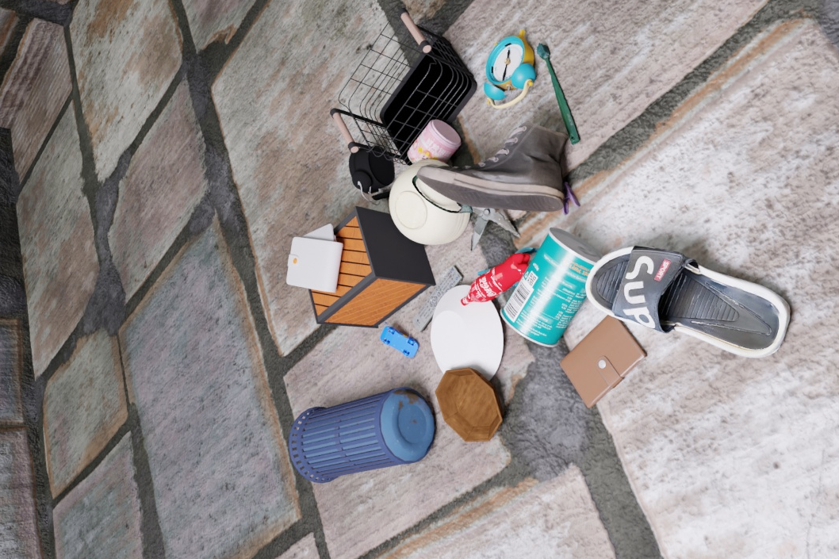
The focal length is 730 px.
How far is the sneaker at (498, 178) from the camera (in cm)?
112.9
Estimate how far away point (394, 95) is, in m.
1.243
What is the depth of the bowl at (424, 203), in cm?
124.3
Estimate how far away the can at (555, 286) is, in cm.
106.2
